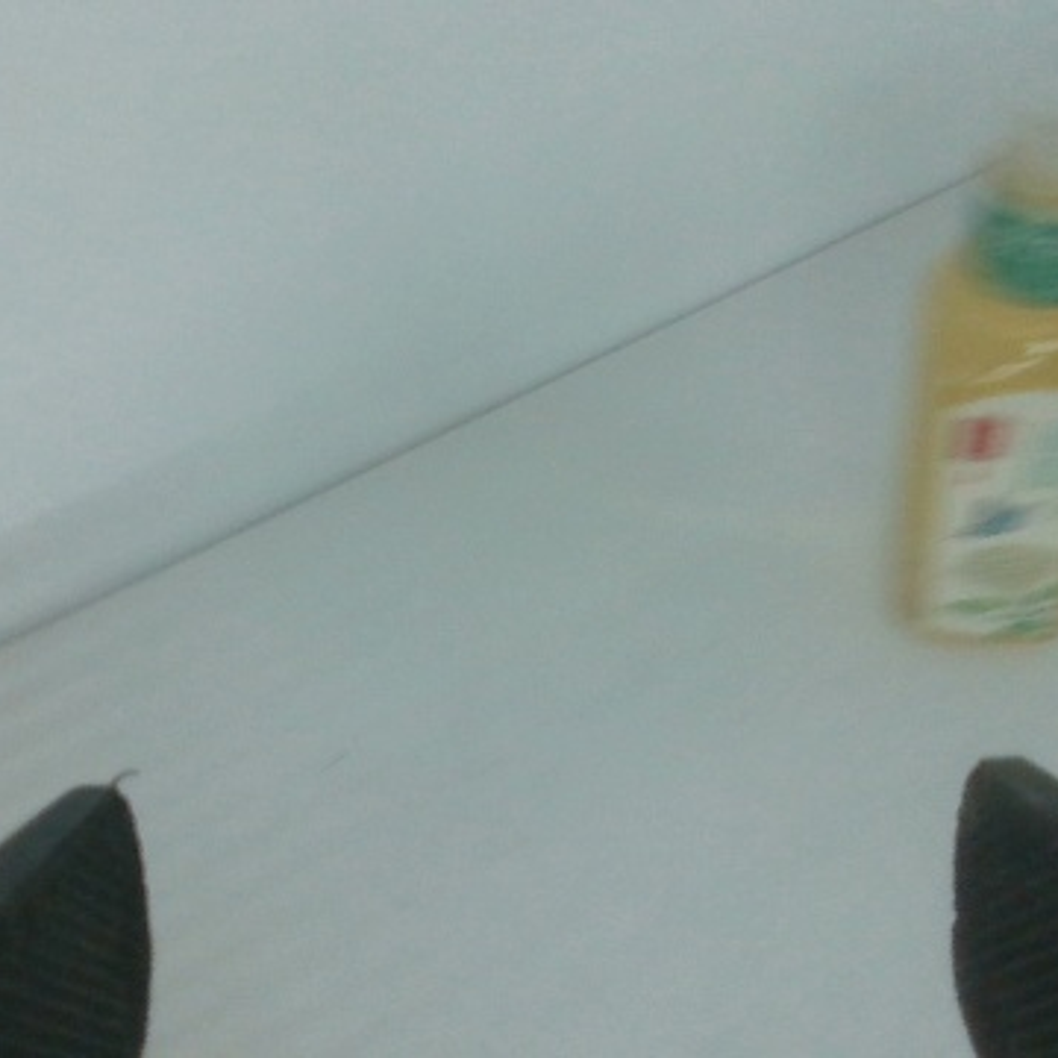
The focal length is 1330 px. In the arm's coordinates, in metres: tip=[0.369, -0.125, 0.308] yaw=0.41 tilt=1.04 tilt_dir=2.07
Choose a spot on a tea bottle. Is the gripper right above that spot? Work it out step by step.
Tea bottle: at (1033, 442)
Going straight down, the gripper lands: below the image
Error right in the image ≈ 0.106 m
Error up in the image ≈ 0.176 m
Image right, in the arm's axes = (cos(yaw), sin(yaw)) = (cos(0.41), sin(0.41)) = (0.917, 0.399)
Image up, in the arm's axes = (-sin(yaw), cos(yaw)) = (-0.399, 0.917)
Move = error right × image right + error up × image up = 0.106 × (0.917, 0.399) + 0.176 × (-0.399, 0.917) = (0.027, 0.204) m
Goal = tip + move = (0.369, -0.125) + (0.027, 0.204) = (0.396, 0.079) m
Length of the move = √(0.027² + 0.204²) = 0.206 m
Lined up (within 0.02 m)? 0.206 ≥ 0.02, so no
